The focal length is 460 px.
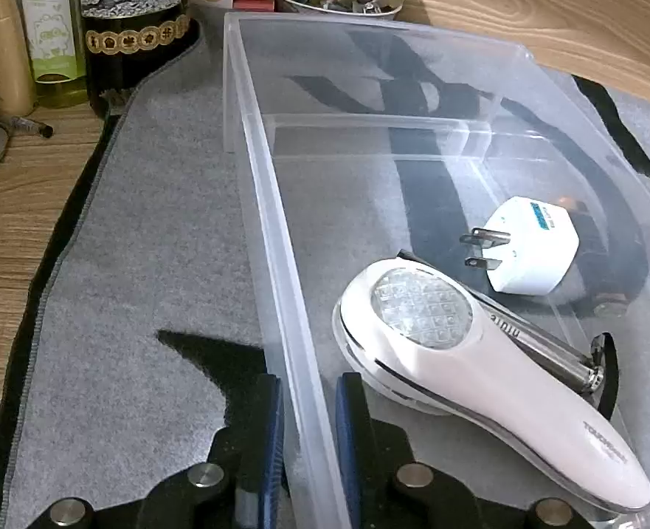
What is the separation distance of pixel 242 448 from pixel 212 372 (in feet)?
0.256

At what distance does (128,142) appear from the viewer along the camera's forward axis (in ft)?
0.739

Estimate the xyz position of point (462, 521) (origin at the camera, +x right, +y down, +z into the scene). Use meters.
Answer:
(0.023, 0.042, 0.064)

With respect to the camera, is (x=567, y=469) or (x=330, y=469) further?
(x=567, y=469)

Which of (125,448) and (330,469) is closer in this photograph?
(330,469)

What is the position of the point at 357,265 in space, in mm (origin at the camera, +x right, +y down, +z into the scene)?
(14, 0, 198)

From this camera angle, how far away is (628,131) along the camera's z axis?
355mm

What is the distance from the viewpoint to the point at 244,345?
0.541 ft

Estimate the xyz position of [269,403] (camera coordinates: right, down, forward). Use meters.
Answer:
(-0.012, 0.030, 0.095)

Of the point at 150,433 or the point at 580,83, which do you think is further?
the point at 580,83

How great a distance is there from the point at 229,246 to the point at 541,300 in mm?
149

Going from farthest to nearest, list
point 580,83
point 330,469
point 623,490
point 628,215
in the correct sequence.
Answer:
point 580,83 > point 628,215 > point 623,490 > point 330,469

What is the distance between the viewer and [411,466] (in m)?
0.078

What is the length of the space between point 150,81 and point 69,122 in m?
0.067

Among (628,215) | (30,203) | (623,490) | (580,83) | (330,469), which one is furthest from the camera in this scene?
(580,83)

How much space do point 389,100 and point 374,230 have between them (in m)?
0.074

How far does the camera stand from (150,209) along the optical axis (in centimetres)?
20.0

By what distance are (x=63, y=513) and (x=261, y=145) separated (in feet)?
0.337

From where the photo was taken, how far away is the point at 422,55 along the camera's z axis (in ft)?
0.693

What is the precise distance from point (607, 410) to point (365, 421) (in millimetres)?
129

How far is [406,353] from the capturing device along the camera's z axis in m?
0.135

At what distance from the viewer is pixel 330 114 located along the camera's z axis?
0.229m

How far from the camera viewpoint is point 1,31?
0.203 metres
